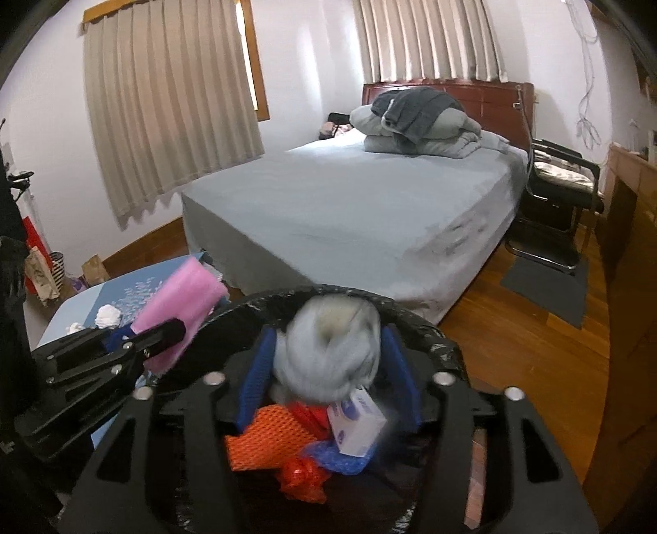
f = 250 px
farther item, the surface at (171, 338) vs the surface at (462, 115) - the surface at (462, 115)
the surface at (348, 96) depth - 2398 mm
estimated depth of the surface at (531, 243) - 1108 mm
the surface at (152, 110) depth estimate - 1350 mm
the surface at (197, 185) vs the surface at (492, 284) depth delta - 414 mm
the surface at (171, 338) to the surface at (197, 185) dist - 1542 mm
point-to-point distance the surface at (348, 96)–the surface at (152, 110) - 2086 mm
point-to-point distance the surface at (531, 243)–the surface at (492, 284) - 518 mm
